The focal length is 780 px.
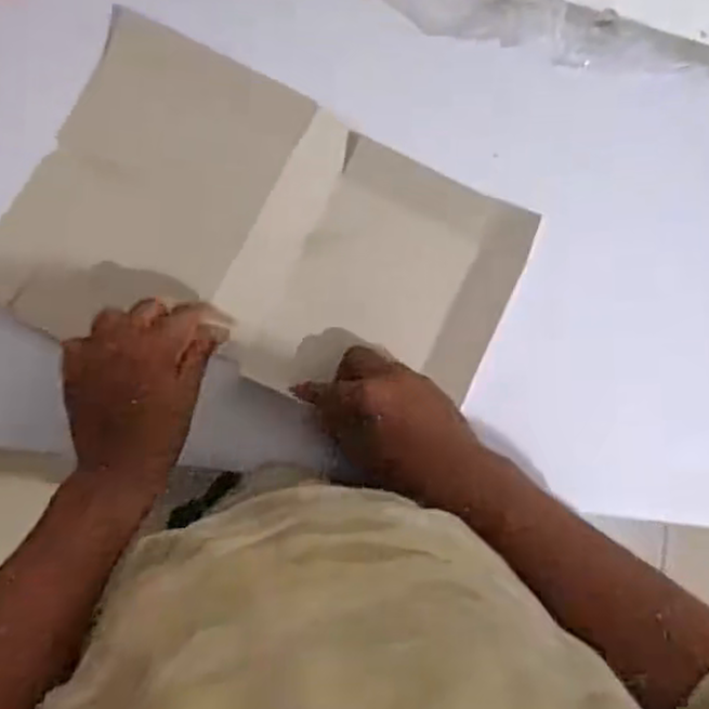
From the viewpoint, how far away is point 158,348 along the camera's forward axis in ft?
1.646

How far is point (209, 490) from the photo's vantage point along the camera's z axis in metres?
0.519

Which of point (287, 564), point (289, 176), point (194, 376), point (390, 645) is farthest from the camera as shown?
point (289, 176)

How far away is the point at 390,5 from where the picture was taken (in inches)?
23.68

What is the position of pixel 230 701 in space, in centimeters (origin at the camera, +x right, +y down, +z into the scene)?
(-3.6, 10.1, 24.9)

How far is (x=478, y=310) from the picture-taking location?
1.904 feet

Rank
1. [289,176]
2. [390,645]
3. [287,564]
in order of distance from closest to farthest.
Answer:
[390,645]
[287,564]
[289,176]

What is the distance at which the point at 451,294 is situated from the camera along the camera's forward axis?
58.6 centimetres

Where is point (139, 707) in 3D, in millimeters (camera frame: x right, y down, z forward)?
(-65, 106, 262)

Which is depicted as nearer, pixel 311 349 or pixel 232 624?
pixel 232 624

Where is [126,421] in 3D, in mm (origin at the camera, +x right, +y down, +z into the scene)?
(-136, 38, 490)

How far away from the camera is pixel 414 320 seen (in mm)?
590

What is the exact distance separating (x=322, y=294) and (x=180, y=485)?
0.559 feet

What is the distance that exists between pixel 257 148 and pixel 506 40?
8.48 inches

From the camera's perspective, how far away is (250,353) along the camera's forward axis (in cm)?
57.5

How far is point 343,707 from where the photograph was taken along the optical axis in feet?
0.787

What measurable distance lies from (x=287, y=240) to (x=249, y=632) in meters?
0.353

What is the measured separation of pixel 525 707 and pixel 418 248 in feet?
1.275

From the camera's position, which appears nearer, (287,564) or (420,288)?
(287,564)

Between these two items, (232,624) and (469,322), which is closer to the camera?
(232,624)

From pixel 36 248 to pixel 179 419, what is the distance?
0.173 m

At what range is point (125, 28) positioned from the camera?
21.90 inches

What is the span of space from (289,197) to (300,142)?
0.139ft
